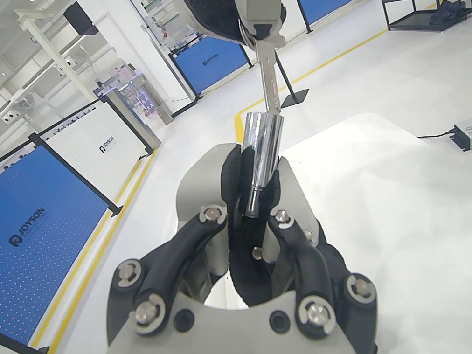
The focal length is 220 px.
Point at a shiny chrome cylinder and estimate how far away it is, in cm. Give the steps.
Position in the image: (259, 160)
Opposite edges: (253, 217), (264, 113)
Span in the image = √((264 − 253)² + (217 − 113)²) = 105 px
Real span ≈ 5.1 cm
Distance = focal length × real span ÷ span in the image = 220 × 5.1 ÷ 105 = 10.7 cm
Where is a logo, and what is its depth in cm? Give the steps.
Position in the image: (17, 239)
Opposite edges: (11, 244), (45, 209)
Span in the image = √((45 − 11)² + (244 − 209)²) = 49 px
Real span ≈ 38.0 cm
Distance = focal length × real span ÷ span in the image = 220 × 38.0 ÷ 49 = 170.6 cm
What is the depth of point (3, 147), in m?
4.821
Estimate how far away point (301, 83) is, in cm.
277.0
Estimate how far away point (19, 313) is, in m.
1.461
